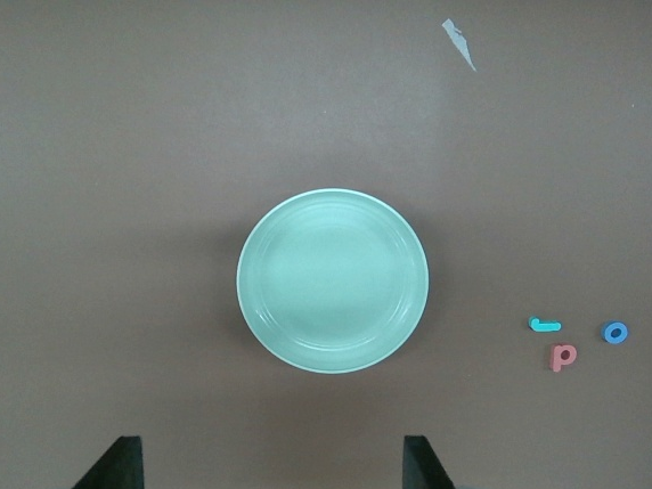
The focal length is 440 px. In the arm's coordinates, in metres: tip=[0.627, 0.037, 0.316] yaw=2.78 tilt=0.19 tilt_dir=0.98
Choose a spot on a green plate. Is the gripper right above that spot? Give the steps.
Green plate: at (333, 279)
Spot straight below the gripper: (305, 255)
Error right in the image ≈ 0.031 m
Error up in the image ≈ -0.028 m
Image right, in the arm's axes = (cos(yaw), sin(yaw)) = (cos(2.78), sin(2.78)) = (-0.935, 0.354)
Image up, in the arm's axes = (-sin(yaw), cos(yaw)) = (-0.354, -0.935)
Move = error right * image right + error up * image up = 0.031 * (-0.935, 0.354) + (-0.028) * (-0.354, -0.935) = (-0.019, 0.037) m
Target = tip + move = (0.627, 0.037) + (-0.019, 0.037) = (0.608, 0.074) m
Distance to move = sqrt((-0.019)^2 + 0.037^2) = 0.042 m
Lined up (within 0.02 m)? 0.042 >= 0.02, so no
